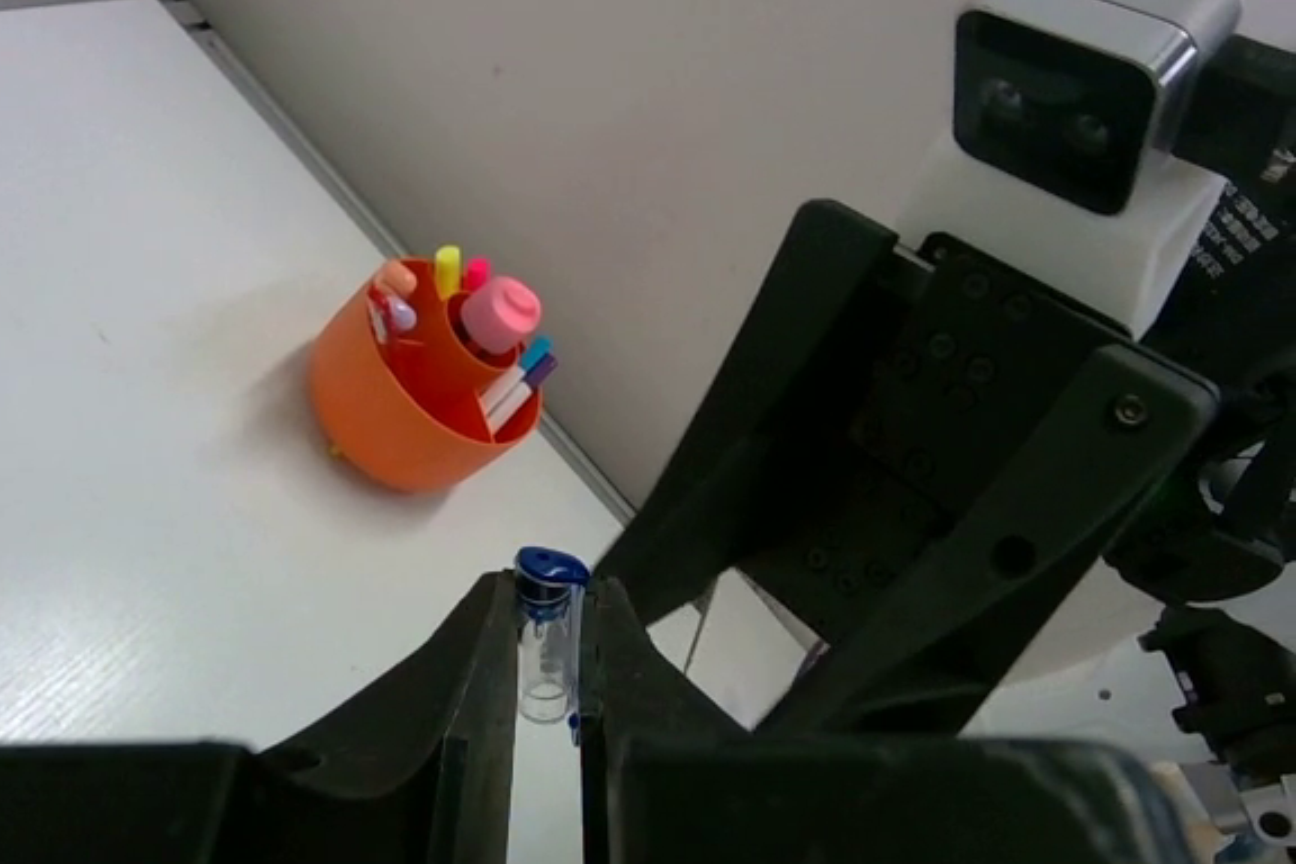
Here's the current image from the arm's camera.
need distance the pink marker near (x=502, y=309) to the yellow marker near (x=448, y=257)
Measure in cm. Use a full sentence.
Measured point to point, the pink marker near (x=502, y=309) and the yellow marker near (x=448, y=257) are 8 cm apart.

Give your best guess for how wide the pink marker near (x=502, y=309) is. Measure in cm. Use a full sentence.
From the image, the width of the pink marker near (x=502, y=309) is estimated at 5 cm.

